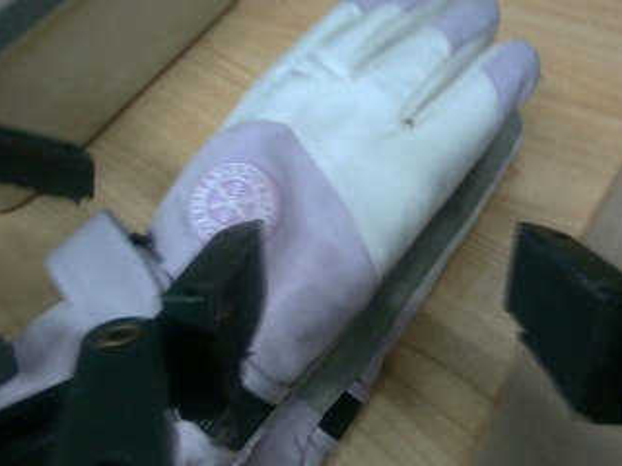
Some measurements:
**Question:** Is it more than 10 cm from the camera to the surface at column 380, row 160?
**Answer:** Yes.

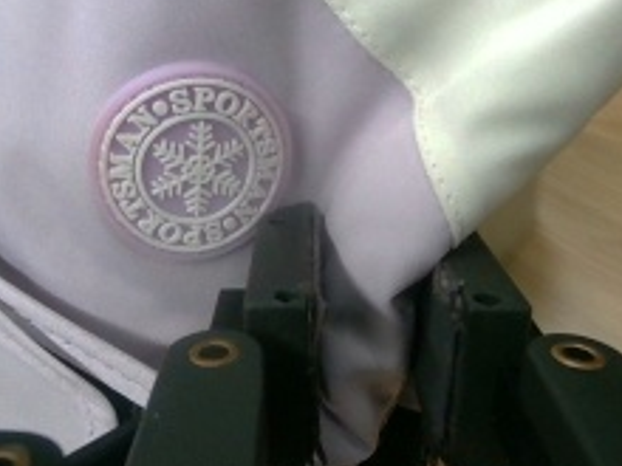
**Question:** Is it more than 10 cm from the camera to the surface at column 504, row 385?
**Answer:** No.

